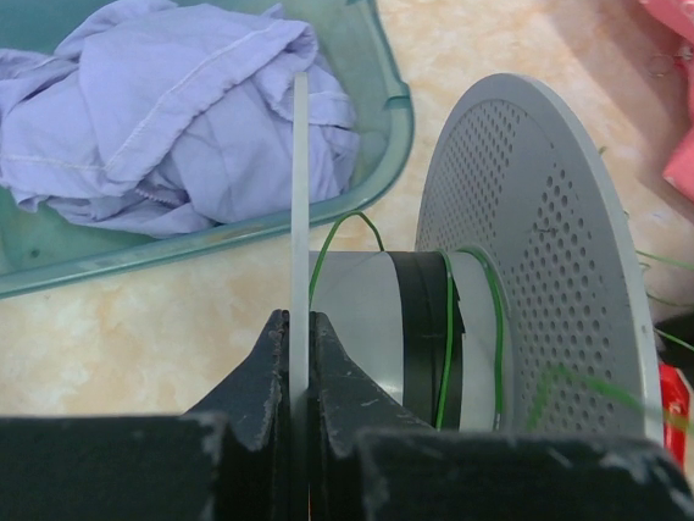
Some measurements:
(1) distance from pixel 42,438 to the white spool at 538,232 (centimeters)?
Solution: Pixel 42,438 and the white spool at 538,232 are 13.0 centimeters apart.
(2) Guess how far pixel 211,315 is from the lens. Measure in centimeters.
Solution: From where the picture was taken, pixel 211,315 is about 39.4 centimeters away.
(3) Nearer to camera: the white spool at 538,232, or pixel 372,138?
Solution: Between the white spool at 538,232 and pixel 372,138, the one more in the foreground is the white spool at 538,232.
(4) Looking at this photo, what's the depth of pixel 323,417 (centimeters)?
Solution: Pixel 323,417 is at a depth of 7.7 centimeters.
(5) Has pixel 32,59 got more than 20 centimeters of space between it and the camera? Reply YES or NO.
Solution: YES.
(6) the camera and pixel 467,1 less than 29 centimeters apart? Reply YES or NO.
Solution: NO.
